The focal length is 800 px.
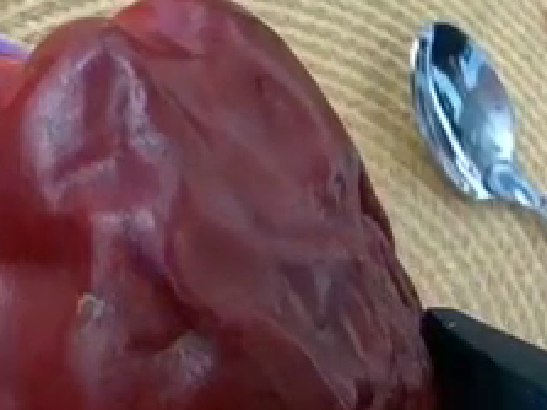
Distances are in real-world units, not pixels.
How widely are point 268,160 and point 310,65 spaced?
0.398 feet

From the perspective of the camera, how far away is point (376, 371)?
0.300 ft

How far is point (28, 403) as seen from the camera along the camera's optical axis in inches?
3.02

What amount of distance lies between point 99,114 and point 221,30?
0.021 meters

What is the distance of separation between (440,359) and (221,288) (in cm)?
3.8

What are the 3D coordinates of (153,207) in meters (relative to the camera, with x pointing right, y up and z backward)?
(-0.012, 0.000, -0.080)

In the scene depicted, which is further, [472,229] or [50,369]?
[472,229]

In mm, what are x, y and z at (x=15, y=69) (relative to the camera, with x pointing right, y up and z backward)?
(-31, 16, -92)

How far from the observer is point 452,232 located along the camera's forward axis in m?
0.222

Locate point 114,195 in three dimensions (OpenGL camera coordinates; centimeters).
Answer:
(-1.6, 0.1, -8.0)

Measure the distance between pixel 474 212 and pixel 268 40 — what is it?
13.8 centimetres

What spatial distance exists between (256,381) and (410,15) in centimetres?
17.1

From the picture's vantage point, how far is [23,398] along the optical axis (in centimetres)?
7.7

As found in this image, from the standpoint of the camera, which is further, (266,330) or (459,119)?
(459,119)

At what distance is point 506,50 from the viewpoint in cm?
24.9

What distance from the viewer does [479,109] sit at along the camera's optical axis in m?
0.223

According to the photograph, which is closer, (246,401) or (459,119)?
(246,401)

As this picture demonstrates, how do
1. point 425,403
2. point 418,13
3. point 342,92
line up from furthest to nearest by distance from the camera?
point 418,13
point 342,92
point 425,403

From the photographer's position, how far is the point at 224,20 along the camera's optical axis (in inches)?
3.86

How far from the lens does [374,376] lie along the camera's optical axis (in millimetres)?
91

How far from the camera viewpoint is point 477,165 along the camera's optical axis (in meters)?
0.223

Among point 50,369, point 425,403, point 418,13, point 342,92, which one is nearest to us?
point 50,369
